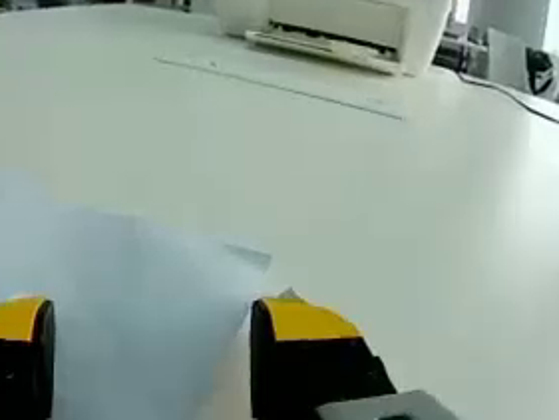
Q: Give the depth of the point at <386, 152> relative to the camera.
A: 31.8 centimeters
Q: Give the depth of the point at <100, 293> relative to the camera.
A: 13.0 centimeters
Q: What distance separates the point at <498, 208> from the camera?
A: 26.7 centimeters
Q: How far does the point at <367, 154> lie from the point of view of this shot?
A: 30.8 centimeters
